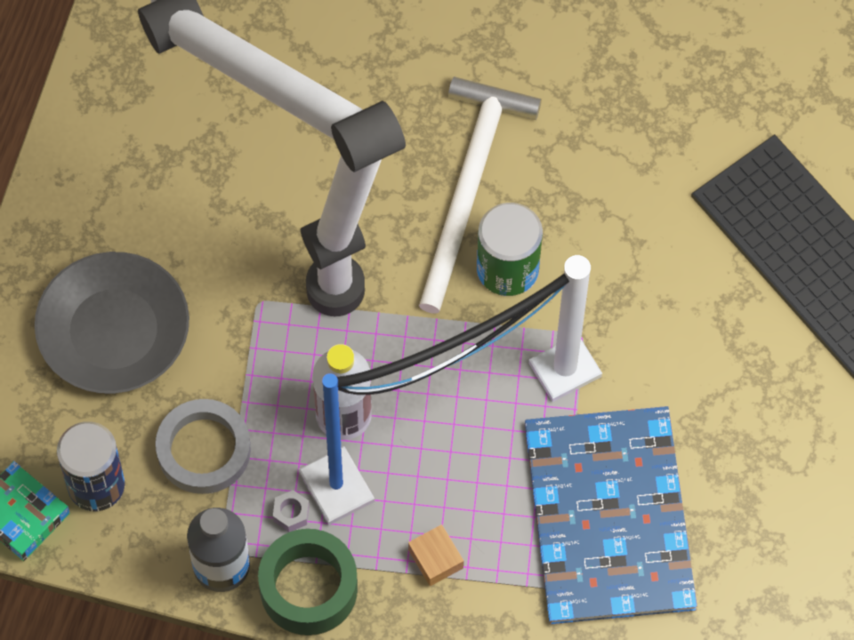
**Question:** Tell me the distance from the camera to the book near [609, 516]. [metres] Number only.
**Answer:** 3.51

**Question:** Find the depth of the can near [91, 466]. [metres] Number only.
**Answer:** 3.42

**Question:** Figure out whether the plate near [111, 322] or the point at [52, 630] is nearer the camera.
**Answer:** plate near [111, 322]

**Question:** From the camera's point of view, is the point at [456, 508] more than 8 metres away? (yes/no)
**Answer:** no

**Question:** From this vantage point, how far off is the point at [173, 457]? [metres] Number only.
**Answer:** 3.52

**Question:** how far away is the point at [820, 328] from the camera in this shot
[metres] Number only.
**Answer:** 3.61

